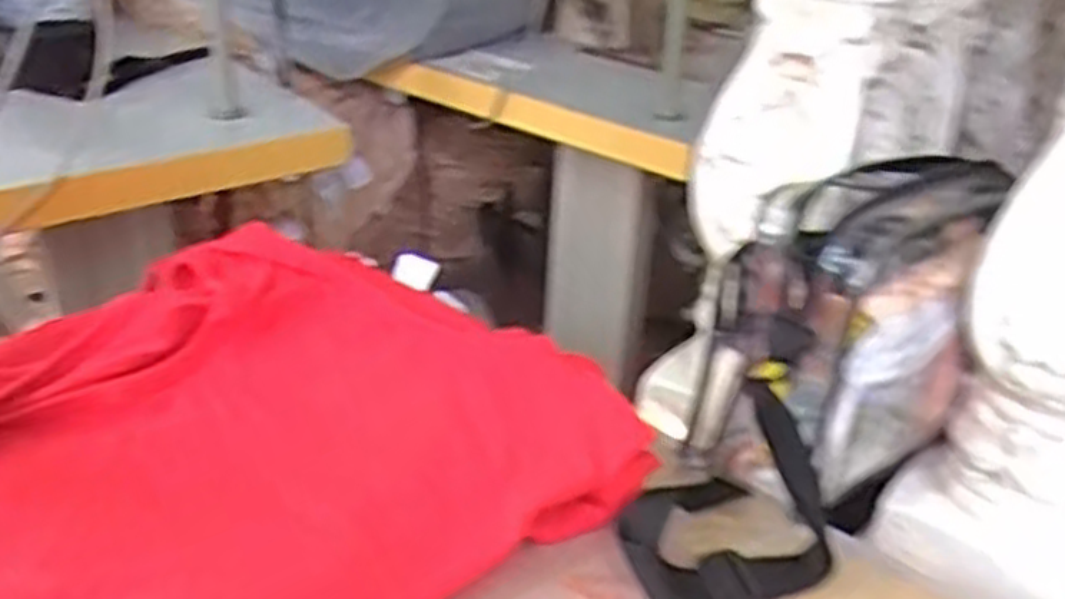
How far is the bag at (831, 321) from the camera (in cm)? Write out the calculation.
Edge pixels: (944, 155), (834, 526)
Real size ~ 24.6 cm
Size in the image = sqrt((944 - 834)**2 + (526 - 155)**2) = 387 px
Focal length ~ 1040 px
Distance from the camera = focal length * real size / size in the image = 1040 * 24.6 / 387 = 66.1 cm
